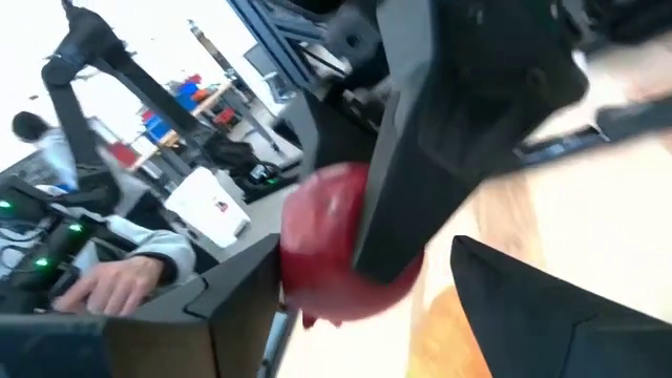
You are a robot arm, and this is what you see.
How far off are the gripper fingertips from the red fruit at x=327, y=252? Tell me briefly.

Estimated at 2.3 centimetres.

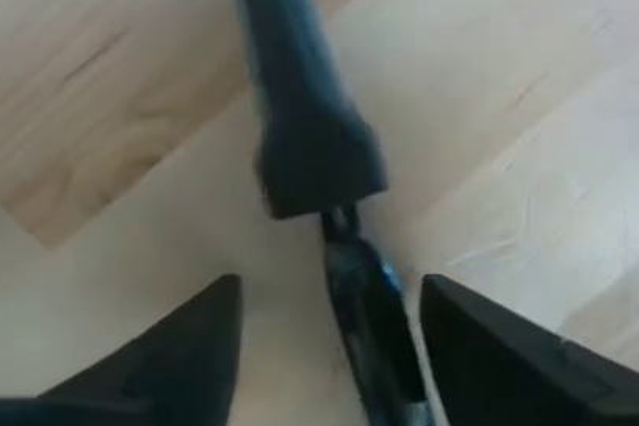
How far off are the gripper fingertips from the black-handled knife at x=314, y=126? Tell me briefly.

Estimated at 4.1 centimetres.

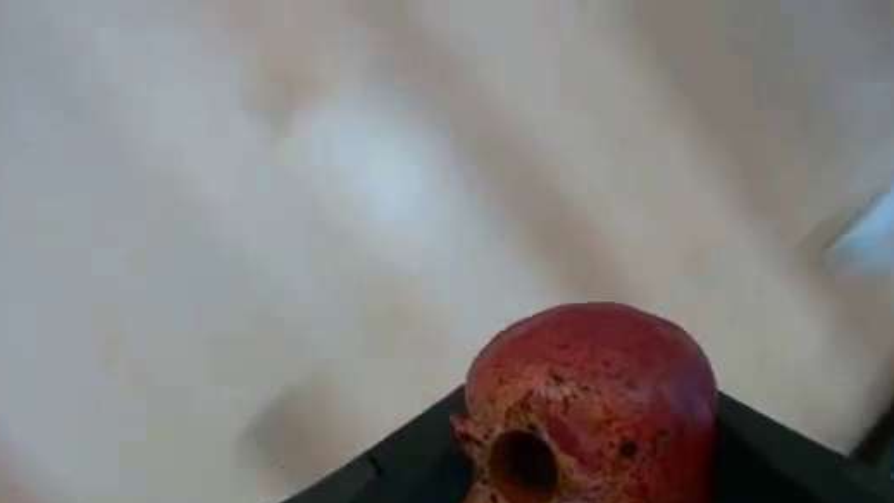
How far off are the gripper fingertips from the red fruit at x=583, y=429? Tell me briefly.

Estimated at 3.2 centimetres.

